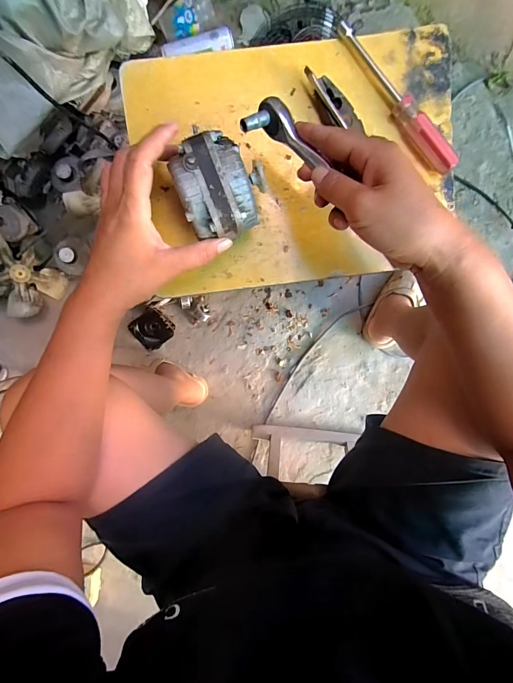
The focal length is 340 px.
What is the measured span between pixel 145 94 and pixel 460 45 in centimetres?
84.2

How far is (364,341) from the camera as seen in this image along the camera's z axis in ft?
2.673

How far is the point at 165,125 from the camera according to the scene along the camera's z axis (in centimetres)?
26.8

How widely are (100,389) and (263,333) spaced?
1.676ft

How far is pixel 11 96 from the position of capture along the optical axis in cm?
55.4

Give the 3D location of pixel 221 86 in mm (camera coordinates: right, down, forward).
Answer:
(-35, -257, 345)

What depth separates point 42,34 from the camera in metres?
0.528

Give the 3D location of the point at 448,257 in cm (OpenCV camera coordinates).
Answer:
(13.3, -5.8, 23.6)

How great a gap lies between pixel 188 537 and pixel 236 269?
295mm

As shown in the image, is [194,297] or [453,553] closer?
[453,553]

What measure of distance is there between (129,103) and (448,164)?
0.324m

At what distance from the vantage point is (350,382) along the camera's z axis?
2.685 ft

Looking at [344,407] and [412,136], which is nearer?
[412,136]

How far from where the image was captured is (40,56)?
540 millimetres

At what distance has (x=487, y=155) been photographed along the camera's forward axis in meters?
0.762

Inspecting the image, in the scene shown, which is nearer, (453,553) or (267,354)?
(453,553)

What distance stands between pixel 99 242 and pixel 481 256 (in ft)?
0.958

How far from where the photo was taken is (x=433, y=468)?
1.204ft

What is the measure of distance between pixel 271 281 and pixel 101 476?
0.884 ft

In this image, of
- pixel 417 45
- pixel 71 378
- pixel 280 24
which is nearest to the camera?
pixel 71 378

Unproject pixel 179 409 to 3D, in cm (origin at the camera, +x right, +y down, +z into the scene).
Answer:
(-18.4, 16.3, 82.4)

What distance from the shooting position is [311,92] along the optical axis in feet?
1.145

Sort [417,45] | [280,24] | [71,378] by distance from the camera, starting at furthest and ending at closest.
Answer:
1. [280,24]
2. [417,45]
3. [71,378]
